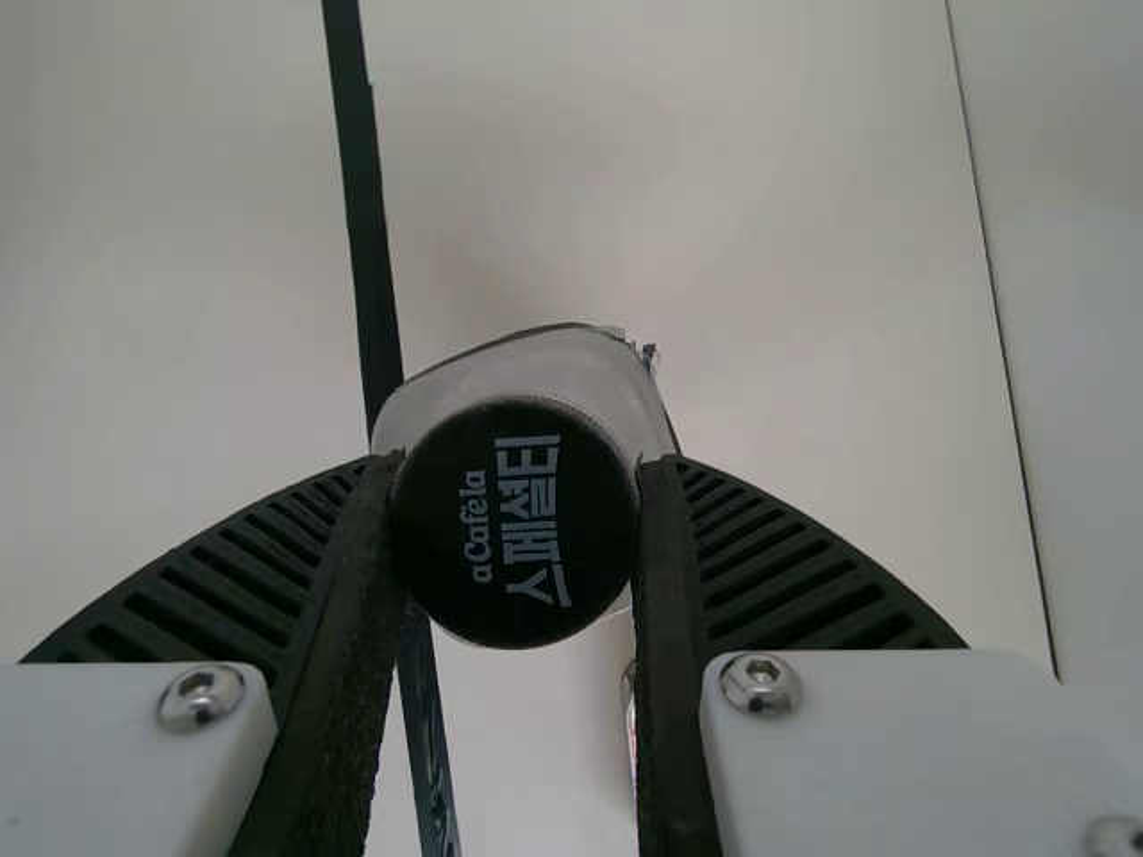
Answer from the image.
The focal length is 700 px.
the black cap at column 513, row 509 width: 3.7 cm
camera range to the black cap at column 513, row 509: 10.6 cm
